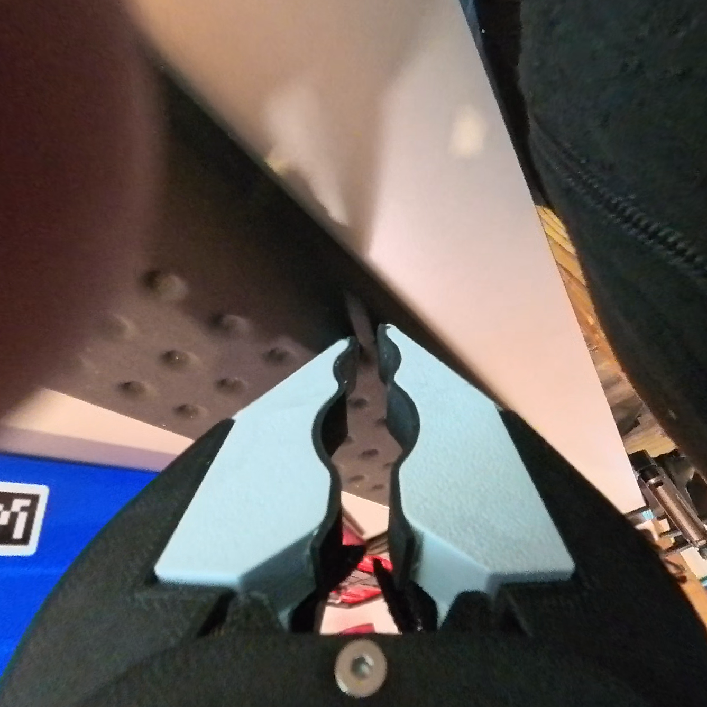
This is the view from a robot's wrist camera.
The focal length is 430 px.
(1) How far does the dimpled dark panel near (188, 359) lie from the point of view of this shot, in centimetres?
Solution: It's about 14.0 cm away.
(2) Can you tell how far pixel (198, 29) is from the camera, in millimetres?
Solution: Maybe 99 mm.
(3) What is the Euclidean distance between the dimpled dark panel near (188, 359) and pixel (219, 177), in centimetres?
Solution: Estimated: 6.0 cm.
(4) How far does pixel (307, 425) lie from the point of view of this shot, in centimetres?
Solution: I'd estimate 9.0 cm.
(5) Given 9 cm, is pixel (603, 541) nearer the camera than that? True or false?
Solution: True
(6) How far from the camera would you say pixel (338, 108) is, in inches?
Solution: Its depth is about 4.6 in.
